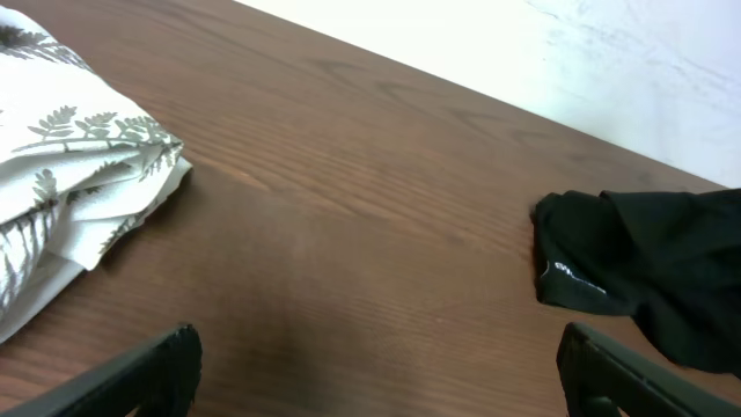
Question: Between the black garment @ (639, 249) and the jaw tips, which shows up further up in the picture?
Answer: the black garment @ (639, 249)

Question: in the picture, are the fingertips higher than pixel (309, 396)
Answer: yes

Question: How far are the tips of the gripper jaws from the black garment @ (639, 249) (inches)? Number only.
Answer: 13.4

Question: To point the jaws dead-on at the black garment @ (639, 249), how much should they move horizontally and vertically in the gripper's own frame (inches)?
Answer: 9.5 to the right and 4.3 down

